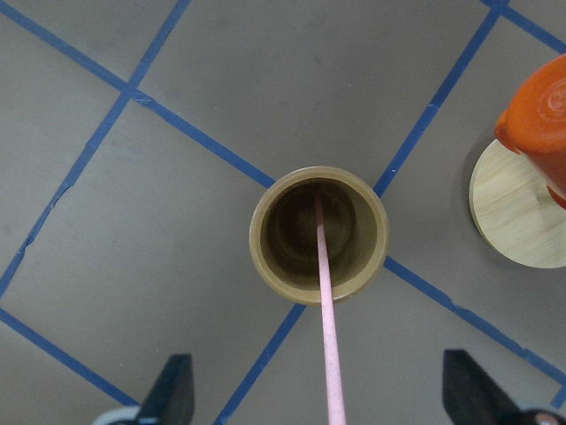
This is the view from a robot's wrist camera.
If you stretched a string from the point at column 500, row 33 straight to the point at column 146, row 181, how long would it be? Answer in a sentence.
The vector from the point at column 500, row 33 to the point at column 146, row 181 has a length of 13.5 in.

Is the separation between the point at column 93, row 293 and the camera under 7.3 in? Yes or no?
no

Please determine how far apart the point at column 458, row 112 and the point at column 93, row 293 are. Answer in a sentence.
The distance from the point at column 458, row 112 to the point at column 93, row 293 is 14.5 in.

